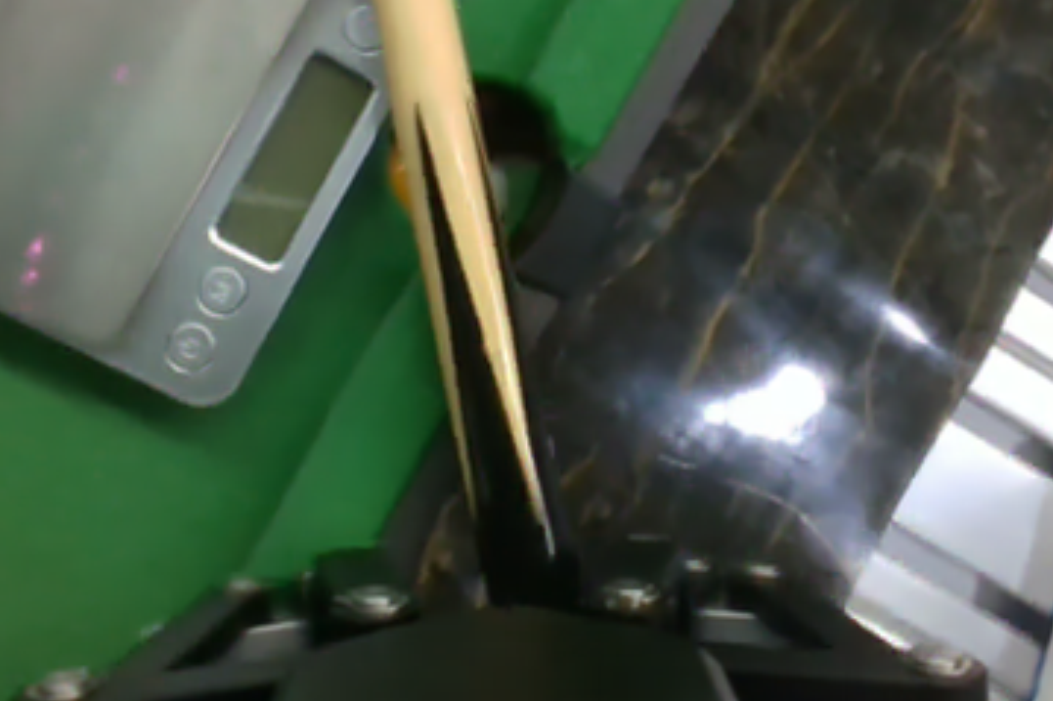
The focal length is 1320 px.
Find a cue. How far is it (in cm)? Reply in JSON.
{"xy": [526, 561], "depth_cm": 24.5}
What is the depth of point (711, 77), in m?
0.337
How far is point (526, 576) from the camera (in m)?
0.245
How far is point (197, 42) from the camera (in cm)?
25.6
